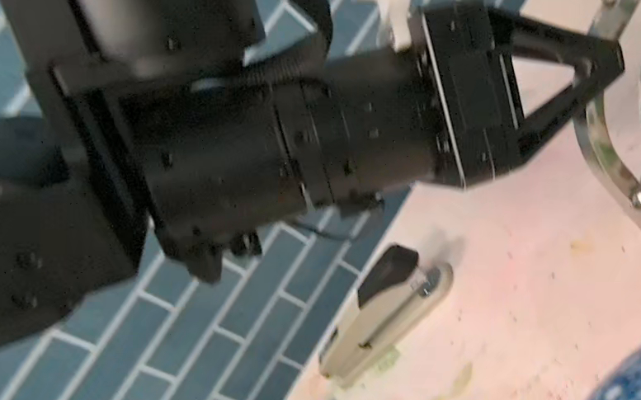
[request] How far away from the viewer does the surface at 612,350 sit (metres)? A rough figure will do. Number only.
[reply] 0.32
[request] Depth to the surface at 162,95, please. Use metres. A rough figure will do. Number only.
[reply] 0.21
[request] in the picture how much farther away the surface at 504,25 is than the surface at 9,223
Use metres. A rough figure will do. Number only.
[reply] 0.03
